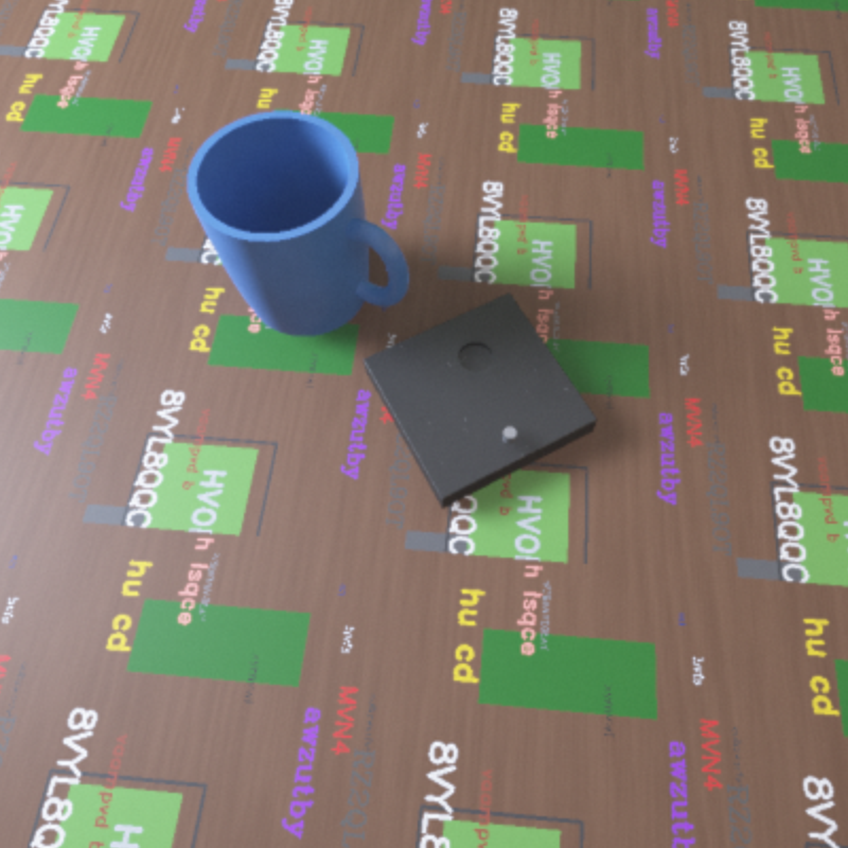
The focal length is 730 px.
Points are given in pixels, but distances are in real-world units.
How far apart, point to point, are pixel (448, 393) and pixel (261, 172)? Approx. 15cm
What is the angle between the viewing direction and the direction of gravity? Approx. 26 deg
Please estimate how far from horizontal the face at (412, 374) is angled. Approx. 0 deg
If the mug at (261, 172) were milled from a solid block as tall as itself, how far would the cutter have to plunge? Approx. 8cm
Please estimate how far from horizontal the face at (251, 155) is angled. Approx. 89 deg
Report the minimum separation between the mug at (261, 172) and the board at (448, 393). Approx. 2cm
